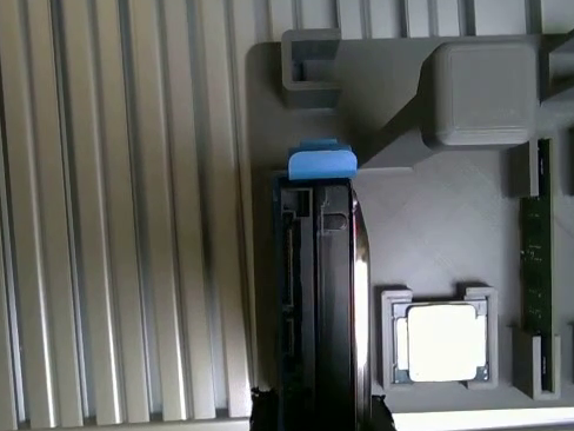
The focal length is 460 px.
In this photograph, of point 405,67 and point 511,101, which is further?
point 405,67

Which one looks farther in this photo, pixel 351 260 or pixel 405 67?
pixel 405 67

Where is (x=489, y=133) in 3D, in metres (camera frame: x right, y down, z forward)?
(0.056, -0.023, 0.130)

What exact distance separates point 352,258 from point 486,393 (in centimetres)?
20.4

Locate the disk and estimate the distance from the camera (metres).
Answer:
(320,302), 0.116 metres

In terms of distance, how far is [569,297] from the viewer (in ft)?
0.876

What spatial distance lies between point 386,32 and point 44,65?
0.201m

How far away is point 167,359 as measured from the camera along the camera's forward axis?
27.1 centimetres

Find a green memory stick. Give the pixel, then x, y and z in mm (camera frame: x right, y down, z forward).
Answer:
[535,253], at (136, 21, 253)

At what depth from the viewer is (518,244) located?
0.871 feet

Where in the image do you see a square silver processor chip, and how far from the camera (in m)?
(446,342), 0.252 m

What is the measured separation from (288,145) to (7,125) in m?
0.165

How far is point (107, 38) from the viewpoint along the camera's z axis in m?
0.271

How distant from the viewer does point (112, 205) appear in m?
0.270

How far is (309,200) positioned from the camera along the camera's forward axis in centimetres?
11.8

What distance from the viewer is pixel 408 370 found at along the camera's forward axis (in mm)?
254

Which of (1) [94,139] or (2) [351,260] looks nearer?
(2) [351,260]

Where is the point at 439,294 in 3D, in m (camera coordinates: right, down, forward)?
(0.087, 0.046, 0.265)

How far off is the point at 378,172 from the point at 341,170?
15.6cm

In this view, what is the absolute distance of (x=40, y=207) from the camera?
27.0 cm
